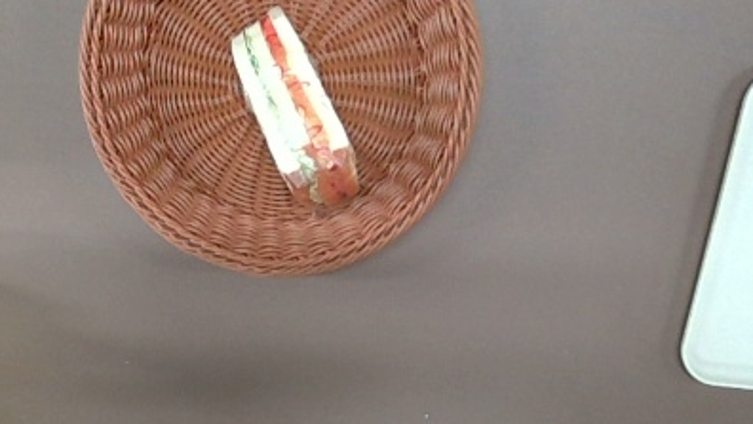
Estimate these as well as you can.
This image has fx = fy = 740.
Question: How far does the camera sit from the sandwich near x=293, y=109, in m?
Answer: 0.49 metres

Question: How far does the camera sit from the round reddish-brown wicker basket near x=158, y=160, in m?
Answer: 0.59 metres

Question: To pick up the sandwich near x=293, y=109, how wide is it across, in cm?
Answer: 5 centimetres

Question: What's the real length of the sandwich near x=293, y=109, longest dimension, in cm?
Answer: 15 centimetres

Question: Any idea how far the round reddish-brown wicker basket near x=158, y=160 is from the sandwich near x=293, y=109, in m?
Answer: 0.15 metres

